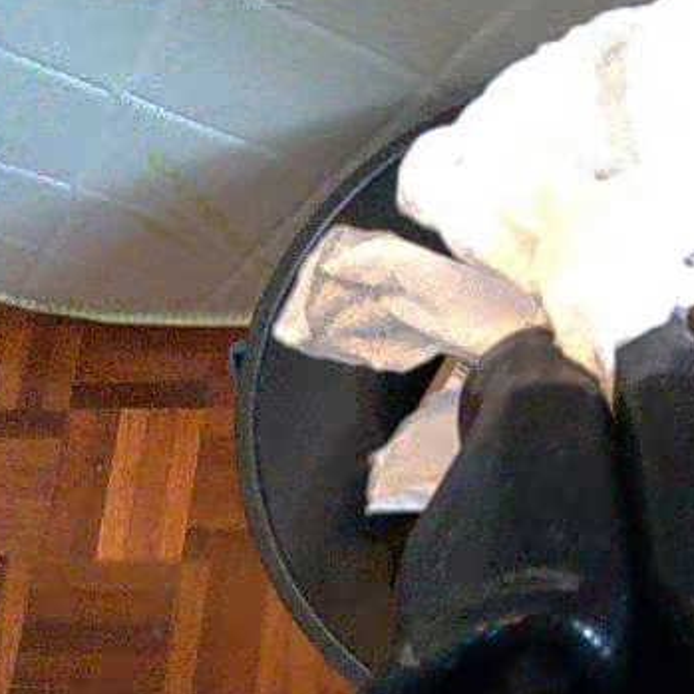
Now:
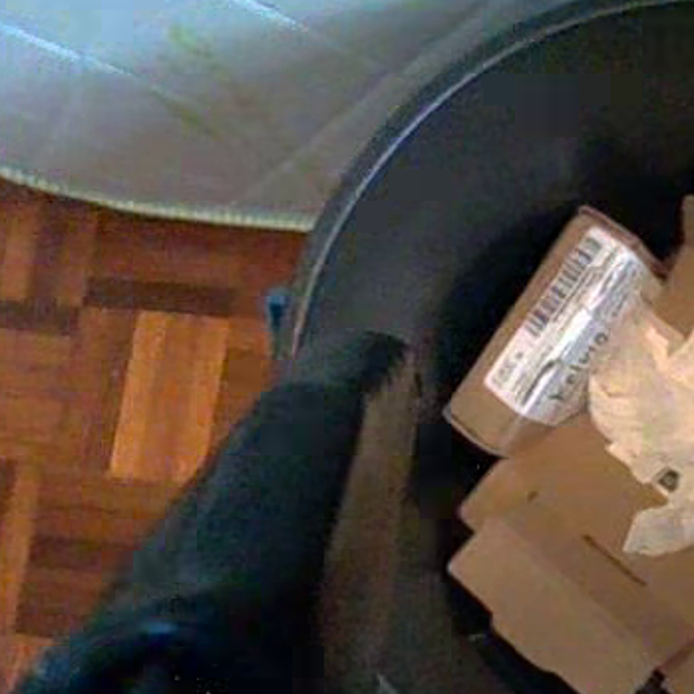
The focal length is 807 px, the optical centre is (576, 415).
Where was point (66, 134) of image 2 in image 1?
[56, 253]
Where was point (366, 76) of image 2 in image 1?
[307, 181]
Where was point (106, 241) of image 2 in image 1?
[89, 351]
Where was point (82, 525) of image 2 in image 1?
[72, 612]
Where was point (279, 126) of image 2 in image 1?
[239, 230]
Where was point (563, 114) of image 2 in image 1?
hidden
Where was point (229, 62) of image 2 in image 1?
[194, 179]
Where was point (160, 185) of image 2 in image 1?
[137, 294]
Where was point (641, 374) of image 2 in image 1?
hidden
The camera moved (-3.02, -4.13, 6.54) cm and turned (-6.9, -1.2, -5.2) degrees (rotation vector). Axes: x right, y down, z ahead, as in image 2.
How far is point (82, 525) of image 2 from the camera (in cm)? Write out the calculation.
In image 1: (72, 612)
Lens distortion: small
Corrected for the turn = (72, 612) rotated by (6.9, 1.2, 5.2) degrees = (93, 466)
Shift in y = 466 - 525 = -59 px
Pixels from centre = 466 - 415 = 51 px
Depth = (focal length × move down - pixels from centre × move ahead) / shift = (807 × (-4.13) - 51 × 6.54) / (-59) = (-3332.91 - 333.54) / (-59) = -3666.45 / (-59) = 62.1 cm
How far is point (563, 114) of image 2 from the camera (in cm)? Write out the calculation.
In image 1: hidden, so can't triangulate
Estimated depth ≈ 33.1 cm
